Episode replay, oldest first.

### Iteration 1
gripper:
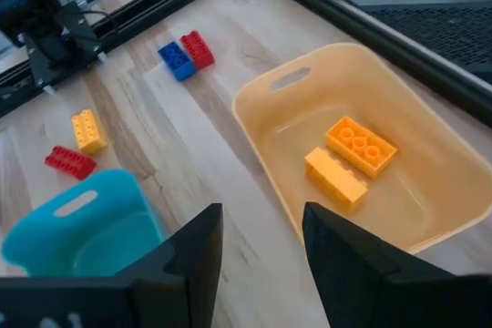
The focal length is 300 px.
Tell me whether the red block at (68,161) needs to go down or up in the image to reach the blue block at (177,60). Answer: up

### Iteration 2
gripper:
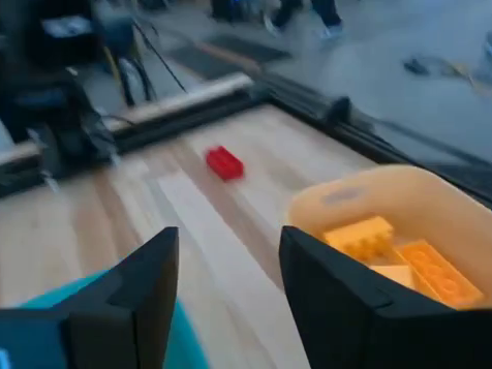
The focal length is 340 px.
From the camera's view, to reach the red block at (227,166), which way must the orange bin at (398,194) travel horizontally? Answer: left
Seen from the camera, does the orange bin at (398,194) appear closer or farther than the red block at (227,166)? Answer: closer
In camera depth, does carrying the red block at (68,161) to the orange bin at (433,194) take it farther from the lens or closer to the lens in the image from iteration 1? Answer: closer
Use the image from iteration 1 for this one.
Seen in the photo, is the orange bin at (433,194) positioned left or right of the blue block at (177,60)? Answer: right
